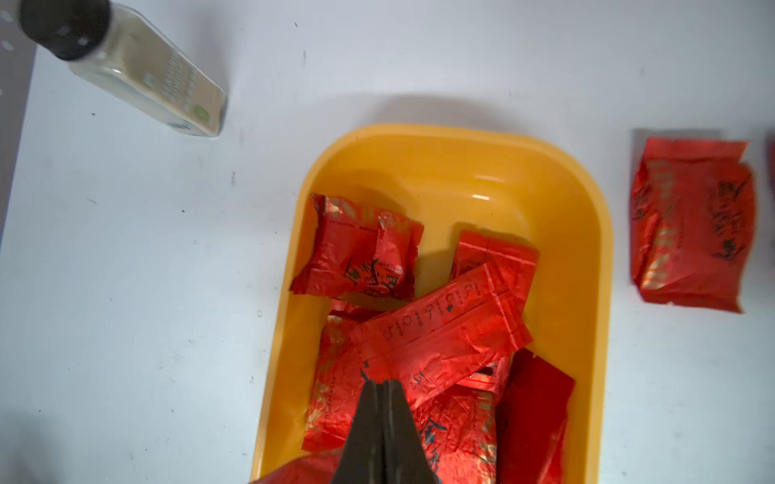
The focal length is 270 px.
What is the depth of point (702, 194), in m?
0.171
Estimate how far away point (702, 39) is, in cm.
19.7
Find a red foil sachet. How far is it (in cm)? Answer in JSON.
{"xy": [692, 209], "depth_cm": 17.0}
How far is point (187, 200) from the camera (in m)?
0.239
